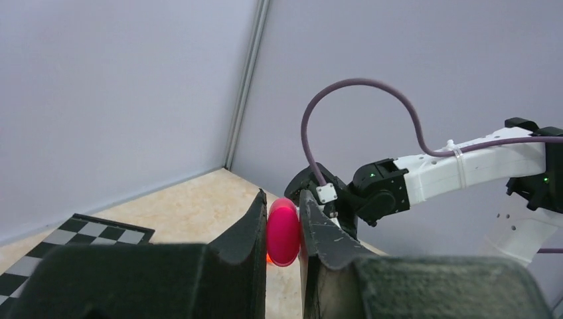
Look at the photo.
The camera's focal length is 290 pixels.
At what distance from the camera does the point at (x=196, y=43) appear (millimeters)? Tell me briefly.
The camera is 727 mm from the point at (x=196, y=43).
For this image, determine the depth of the point at (x=387, y=75). (Unit: millimeters) Tell me briefly.
Maybe 777 mm.
The point at (x=354, y=66) — depth (millimeters)? Tell me briefly.
811 mm from the camera.
What depth would a depth sensor at the camera report for the point at (x=433, y=67) (millimeters)? Tell me briefly.
Somewhere near 724 mm.
distance camera the point at (x=321, y=36)
(Unit: millimeters) Tell me briefly.
The camera is 836 mm from the point at (x=321, y=36).
Can you tell how far the point at (x=524, y=243) is from the camera (millimeters)? Tell me briefly.
Around 420 mm.
